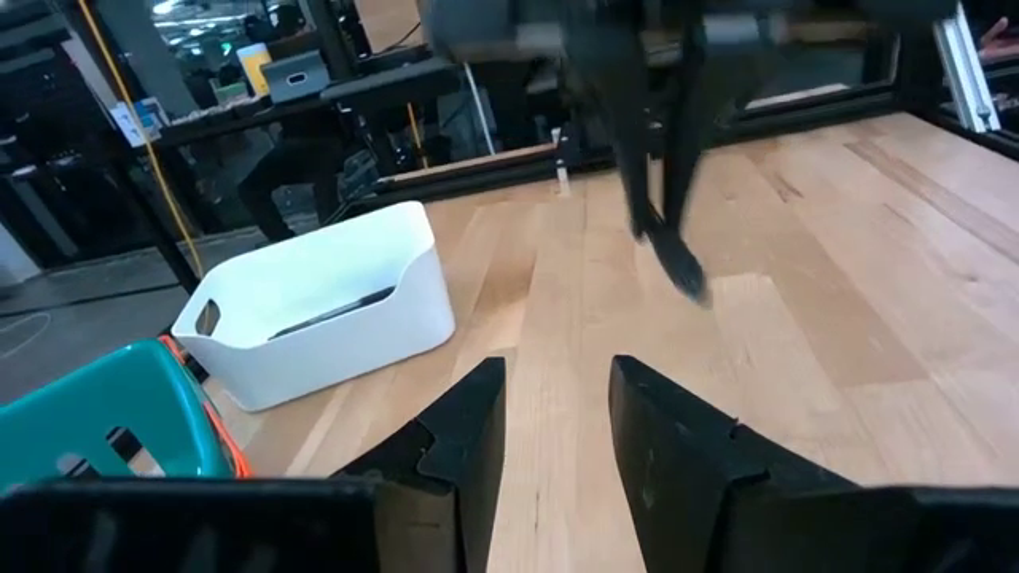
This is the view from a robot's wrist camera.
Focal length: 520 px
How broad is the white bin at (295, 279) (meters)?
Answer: Roughly 0.182 m.
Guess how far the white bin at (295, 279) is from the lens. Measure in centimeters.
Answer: About 48.0 cm from the camera.
